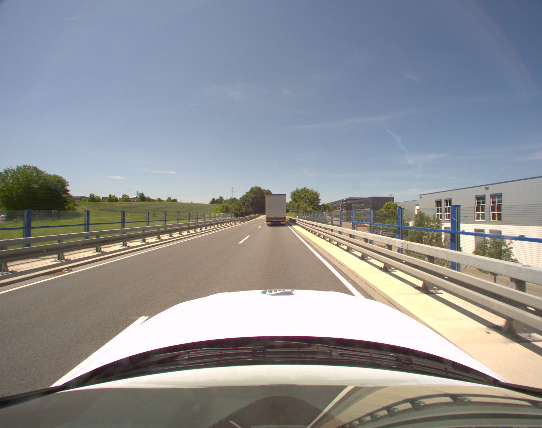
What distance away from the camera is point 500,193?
3826cm

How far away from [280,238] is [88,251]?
8902 millimetres

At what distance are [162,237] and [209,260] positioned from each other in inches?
304

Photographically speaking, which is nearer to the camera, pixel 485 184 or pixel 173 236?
pixel 173 236

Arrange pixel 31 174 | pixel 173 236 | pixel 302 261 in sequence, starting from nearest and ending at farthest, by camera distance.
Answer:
pixel 302 261 → pixel 173 236 → pixel 31 174

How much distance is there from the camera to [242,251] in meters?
8.14

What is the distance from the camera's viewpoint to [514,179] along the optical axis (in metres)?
36.2

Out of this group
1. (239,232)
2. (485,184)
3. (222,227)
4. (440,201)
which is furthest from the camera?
(440,201)

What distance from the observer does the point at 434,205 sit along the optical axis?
55.0m

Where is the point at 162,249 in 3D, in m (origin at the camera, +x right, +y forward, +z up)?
(-5.06, 9.11, -1.61)

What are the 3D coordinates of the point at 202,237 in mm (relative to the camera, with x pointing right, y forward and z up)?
(-4952, 13946, -1669)

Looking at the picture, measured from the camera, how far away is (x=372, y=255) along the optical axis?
524 cm

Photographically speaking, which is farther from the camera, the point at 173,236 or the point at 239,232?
the point at 239,232

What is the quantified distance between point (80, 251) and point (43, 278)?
333cm

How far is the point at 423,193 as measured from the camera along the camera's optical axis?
2316 inches

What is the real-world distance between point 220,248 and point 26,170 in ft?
315

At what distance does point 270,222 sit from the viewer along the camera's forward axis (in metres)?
24.4

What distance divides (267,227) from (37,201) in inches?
3344

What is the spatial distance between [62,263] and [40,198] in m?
89.6

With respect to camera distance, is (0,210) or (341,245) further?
(0,210)

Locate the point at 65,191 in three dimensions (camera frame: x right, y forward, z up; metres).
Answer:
(-76.19, 73.95, 7.76)

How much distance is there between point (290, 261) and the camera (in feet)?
20.9

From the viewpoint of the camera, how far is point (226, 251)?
327 inches
